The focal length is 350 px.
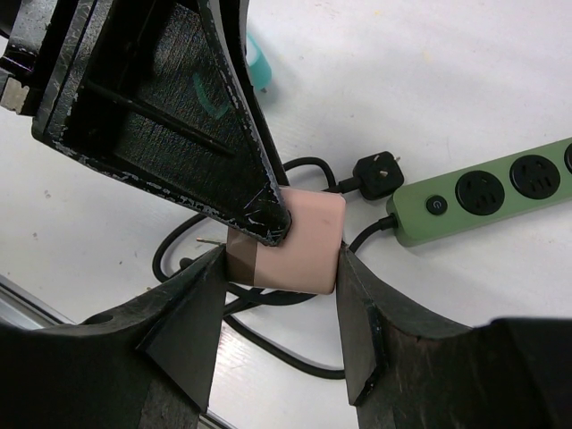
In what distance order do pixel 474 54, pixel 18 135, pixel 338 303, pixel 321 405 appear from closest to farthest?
pixel 338 303 < pixel 321 405 < pixel 474 54 < pixel 18 135

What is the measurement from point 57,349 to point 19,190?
38.5 centimetres

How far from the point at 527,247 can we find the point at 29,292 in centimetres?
43.8

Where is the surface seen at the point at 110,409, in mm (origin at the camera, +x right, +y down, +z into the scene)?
(-32, 34, 60)

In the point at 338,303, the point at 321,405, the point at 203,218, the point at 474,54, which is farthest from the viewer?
the point at 474,54

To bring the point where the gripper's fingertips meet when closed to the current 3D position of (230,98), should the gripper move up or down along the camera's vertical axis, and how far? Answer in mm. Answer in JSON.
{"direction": "up", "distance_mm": 57}

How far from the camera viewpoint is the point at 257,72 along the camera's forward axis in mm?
305

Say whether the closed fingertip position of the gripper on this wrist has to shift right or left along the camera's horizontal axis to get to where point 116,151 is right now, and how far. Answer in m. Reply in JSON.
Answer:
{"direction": "left", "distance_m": 0.055}

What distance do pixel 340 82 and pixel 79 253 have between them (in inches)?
11.57

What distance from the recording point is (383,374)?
6.2 cm

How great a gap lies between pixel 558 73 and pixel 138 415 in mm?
412

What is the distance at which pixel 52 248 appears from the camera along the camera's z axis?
325mm

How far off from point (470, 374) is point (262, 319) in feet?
0.876

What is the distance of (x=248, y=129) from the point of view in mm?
121

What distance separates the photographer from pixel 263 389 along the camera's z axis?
27.9 centimetres

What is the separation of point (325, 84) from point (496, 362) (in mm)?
339

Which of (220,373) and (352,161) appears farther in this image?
(352,161)

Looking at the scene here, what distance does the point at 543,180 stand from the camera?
10.58 inches

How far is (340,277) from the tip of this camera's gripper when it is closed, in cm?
3.1

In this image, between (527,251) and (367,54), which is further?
(367,54)

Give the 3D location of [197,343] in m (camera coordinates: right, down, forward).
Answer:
(-0.027, 0.038, 0.100)

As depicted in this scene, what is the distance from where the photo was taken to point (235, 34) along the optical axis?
14.3 cm

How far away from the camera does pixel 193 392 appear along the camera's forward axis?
0.097 meters

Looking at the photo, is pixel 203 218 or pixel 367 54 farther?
pixel 367 54

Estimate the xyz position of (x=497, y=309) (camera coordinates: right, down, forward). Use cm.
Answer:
(16.3, 7.7, 27.8)

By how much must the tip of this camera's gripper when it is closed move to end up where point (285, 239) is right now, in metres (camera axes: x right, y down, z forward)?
(0.002, -0.008, -0.014)

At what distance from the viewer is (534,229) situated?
0.953 ft
